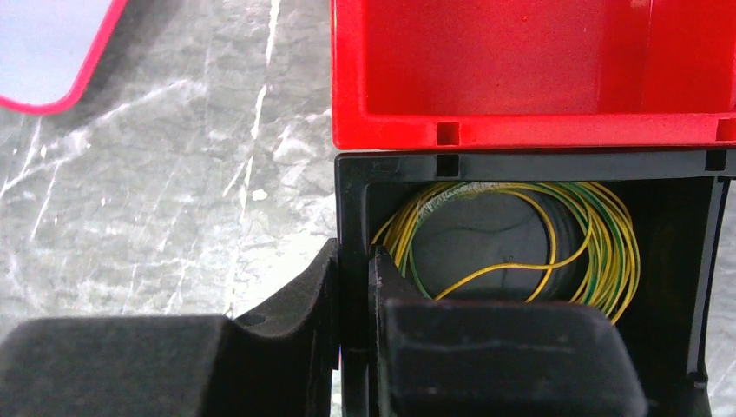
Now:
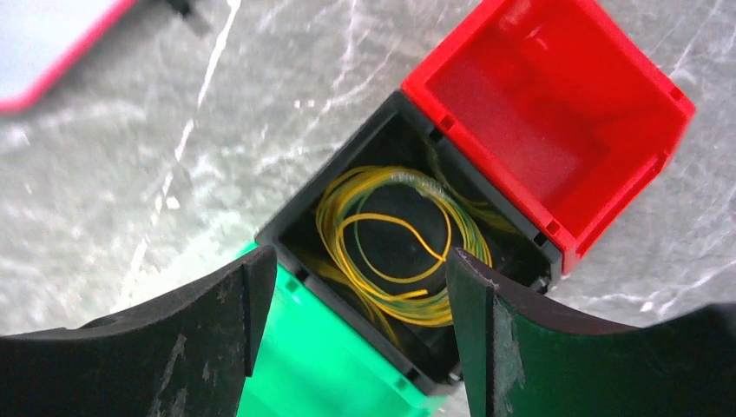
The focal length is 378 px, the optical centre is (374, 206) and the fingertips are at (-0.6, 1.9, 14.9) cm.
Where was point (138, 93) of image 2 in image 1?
[193, 62]
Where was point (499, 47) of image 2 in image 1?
out of view
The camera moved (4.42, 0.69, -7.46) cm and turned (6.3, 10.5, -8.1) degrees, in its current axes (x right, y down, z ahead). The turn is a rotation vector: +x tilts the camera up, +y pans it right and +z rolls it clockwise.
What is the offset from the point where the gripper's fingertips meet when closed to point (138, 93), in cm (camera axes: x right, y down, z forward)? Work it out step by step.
Same point in image 1: (193, 62)
Lens distortion: small
Without the rotation = (193, 62) rotated by (-6.3, -10.5, 8.1) degrees = (131, 65)
Disparity in y = 65 - 93 = -28 px
Pixels from centre = 65 - 206 = -141 px
Depth = (focal length · move down - pixels from centre · move ahead) / disparity = (378 · 0.69 - (-141) · (-7.46)) / (-28) = (260.82 - 1051.86) / (-28) = -791.04 / (-28) = 28.3 cm
Right of the camera ≈ -18.0 cm
Down from the camera ≈ -8.6 cm
From the fingertips = (right, down, depth) - fingertips = (-18.0, -8.6, 28.3) - (-0.6, 1.9, 14.9) = (-17.4, -10.5, 13.4) cm
Would closing now pinch that exact spot? no
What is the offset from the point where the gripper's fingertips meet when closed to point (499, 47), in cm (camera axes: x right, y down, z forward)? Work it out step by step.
Same point in image 1: out of view, so can't triangulate
Depth by eye ≈ 28.5 cm
Right of the camera = (x - centre x) · depth / focal length = (499 - 374) · 28.5 / 378 = 9.4 cm
Down from the camera = (y - centre y) · depth / focal length = (47 - 206) · 28.5 / 378 = -12.0 cm
From the fingertips = (right, down, depth) - fingertips = (9.4, -12.0, 28.5) - (-0.6, 1.9, 14.9) = (10.0, -13.9, 13.6) cm
Would closing now pinch that exact spot? no
